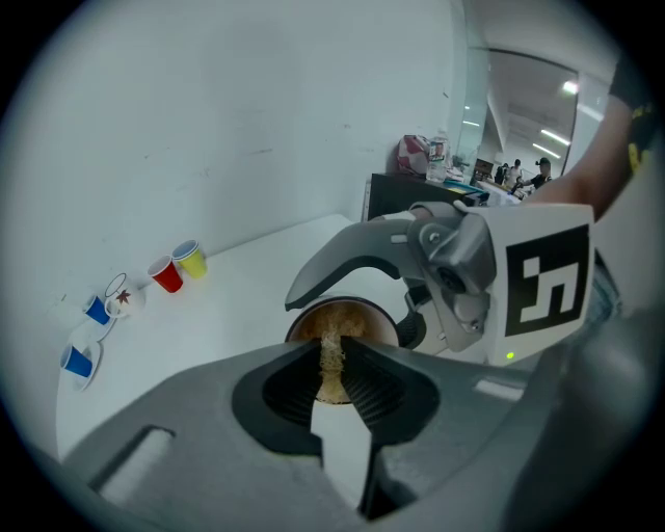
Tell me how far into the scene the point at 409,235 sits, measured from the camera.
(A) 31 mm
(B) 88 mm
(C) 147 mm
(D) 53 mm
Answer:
(B) 88 mm
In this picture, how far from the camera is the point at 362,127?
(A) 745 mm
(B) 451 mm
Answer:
(B) 451 mm
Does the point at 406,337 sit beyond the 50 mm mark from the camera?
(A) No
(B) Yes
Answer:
(B) Yes
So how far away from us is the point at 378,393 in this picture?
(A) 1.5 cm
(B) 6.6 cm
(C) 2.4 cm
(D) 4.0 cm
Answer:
(B) 6.6 cm
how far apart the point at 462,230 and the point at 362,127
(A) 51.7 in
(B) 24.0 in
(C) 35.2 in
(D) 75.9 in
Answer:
(B) 24.0 in
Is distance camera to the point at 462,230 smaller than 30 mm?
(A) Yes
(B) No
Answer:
(B) No
